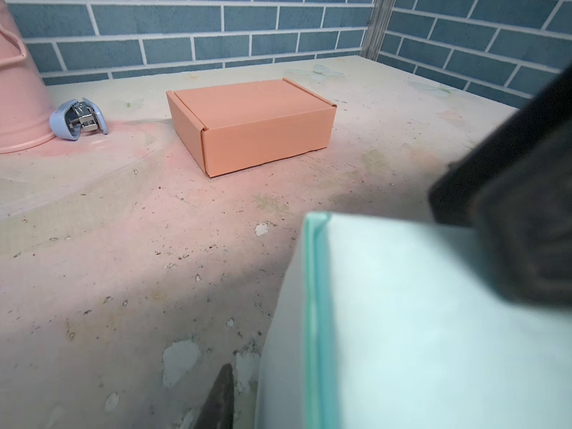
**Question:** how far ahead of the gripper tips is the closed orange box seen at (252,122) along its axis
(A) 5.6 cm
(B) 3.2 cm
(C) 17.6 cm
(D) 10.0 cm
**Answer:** C

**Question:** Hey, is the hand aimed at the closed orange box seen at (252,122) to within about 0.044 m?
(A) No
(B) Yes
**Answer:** A

